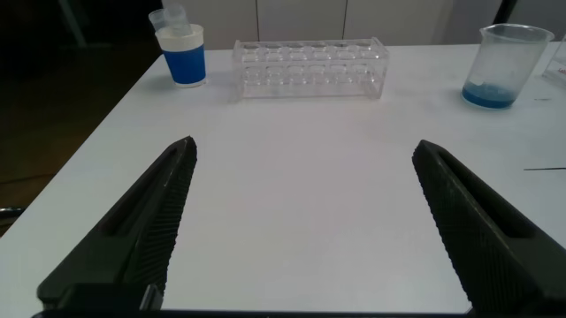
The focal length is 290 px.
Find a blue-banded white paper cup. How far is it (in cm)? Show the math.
Location: (183, 48)
Edges: (180, 36), (186, 87)
Span in pixels = sqrt((186 - 180)^2 + (87 - 36)^2) = 51 px
Actual span ≈ 8.6 cm
Distance = focal length * actual span / span in pixels = 290 * 8.6 / 51 = 48.9 cm
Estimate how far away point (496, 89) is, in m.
0.42
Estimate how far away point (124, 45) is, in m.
2.94
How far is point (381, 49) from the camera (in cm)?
43.4
